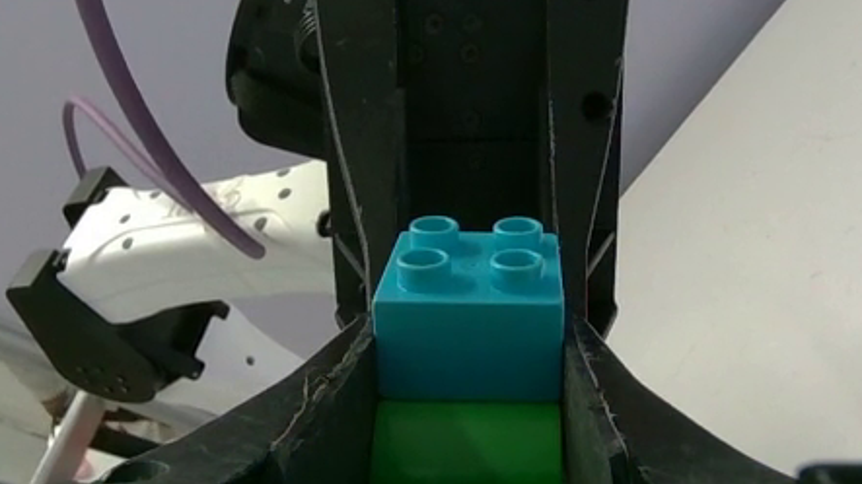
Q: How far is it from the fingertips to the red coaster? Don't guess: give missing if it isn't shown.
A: missing
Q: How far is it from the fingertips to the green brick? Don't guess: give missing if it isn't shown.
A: ~3.6 centimeters.
